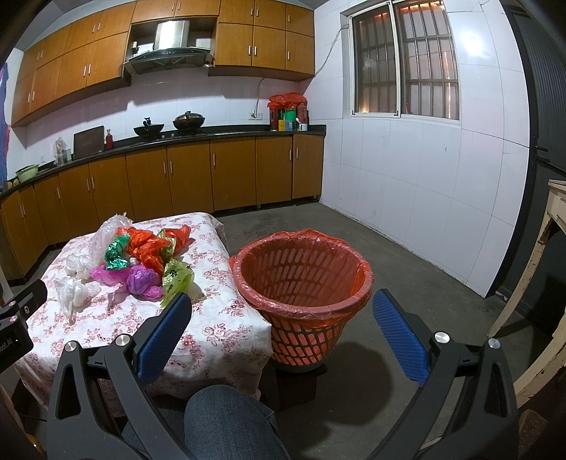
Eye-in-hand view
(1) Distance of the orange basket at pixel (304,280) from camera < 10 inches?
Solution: No
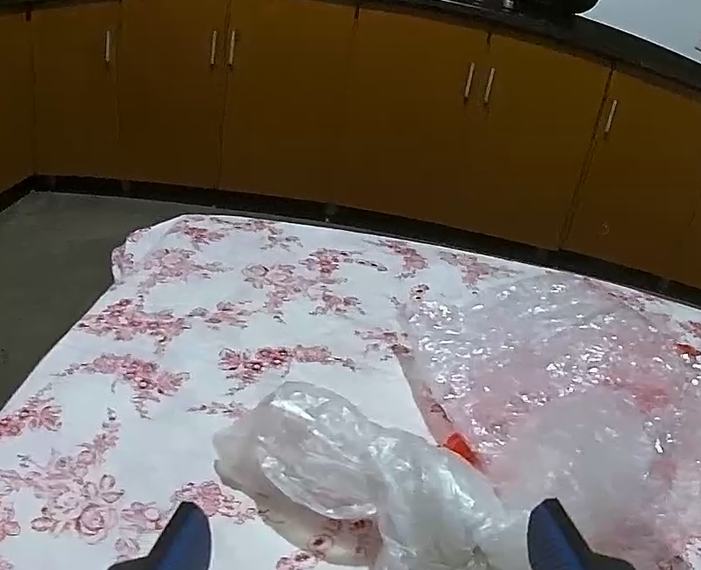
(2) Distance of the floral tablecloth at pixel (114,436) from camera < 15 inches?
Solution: Yes
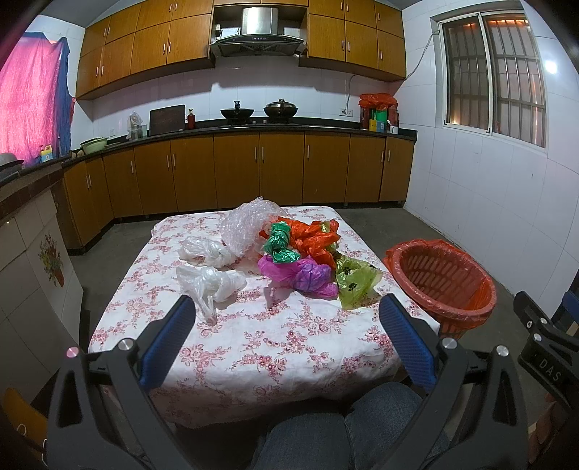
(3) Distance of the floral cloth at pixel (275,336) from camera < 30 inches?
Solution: Yes
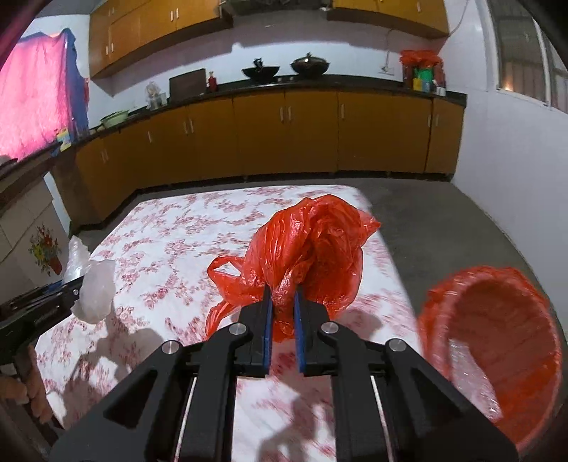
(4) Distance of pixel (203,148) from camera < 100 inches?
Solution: Yes
